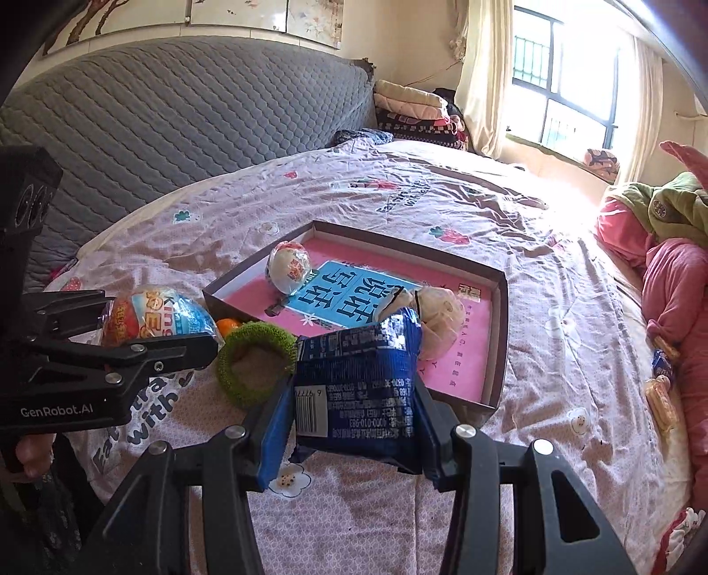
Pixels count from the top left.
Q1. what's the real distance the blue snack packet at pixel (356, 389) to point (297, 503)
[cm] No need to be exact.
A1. 12

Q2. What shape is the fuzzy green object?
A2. It is shaped like a ring.

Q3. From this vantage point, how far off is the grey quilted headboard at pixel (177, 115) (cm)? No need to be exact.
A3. 52

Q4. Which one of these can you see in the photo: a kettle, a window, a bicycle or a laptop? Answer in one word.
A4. Window

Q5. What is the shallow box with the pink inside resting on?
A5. It is resting on the bed.

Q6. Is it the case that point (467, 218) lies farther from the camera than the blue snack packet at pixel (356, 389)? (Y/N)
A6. Y

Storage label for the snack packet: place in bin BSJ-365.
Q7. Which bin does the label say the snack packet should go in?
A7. Bin BSJ-365

